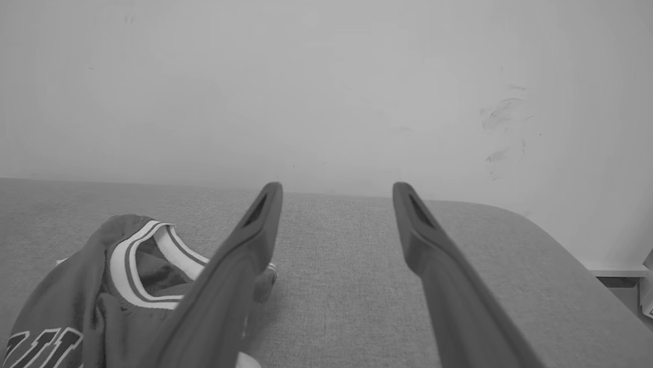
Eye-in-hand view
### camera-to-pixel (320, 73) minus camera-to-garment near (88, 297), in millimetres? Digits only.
343

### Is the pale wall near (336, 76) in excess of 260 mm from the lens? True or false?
True.

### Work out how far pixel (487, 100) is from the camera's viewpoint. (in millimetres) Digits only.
535

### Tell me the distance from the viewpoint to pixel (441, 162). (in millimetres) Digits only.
598

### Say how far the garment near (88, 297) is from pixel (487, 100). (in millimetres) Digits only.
648

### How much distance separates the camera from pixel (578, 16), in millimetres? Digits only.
459

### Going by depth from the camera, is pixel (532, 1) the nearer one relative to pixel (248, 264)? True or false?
False.

